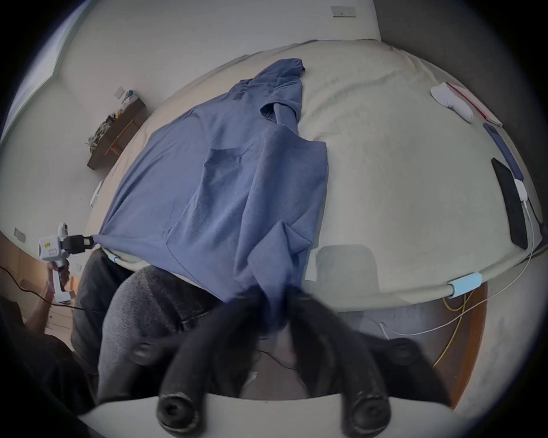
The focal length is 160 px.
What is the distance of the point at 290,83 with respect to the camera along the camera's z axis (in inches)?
10.89

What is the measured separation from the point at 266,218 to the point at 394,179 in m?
0.140

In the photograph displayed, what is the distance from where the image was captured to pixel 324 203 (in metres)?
0.151

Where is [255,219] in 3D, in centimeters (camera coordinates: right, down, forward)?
(-1.5, 0.0, 12.9)

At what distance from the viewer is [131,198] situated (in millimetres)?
287

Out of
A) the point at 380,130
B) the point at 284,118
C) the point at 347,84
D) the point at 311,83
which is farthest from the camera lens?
the point at 311,83

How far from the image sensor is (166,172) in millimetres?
260

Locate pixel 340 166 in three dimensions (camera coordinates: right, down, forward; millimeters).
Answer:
(74, -58, 164)

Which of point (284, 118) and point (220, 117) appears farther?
point (220, 117)

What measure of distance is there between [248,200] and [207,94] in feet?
2.087

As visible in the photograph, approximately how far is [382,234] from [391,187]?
0.177 feet

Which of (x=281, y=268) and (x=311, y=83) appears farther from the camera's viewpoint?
(x=311, y=83)

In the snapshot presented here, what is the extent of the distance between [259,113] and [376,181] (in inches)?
8.81

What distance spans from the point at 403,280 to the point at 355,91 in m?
0.323

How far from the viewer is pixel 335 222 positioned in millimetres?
142

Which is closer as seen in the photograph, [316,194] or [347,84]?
[316,194]

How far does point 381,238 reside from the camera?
12.1cm

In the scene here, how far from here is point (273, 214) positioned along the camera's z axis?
0.447ft

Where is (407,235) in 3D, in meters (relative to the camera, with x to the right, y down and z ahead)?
(0.118, 0.015, 0.111)

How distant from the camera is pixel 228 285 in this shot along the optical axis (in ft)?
0.441

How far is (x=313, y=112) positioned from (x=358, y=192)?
0.165m

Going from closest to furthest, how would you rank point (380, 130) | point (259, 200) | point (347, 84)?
point (259, 200) < point (380, 130) < point (347, 84)

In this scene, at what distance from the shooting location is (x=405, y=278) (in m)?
0.098
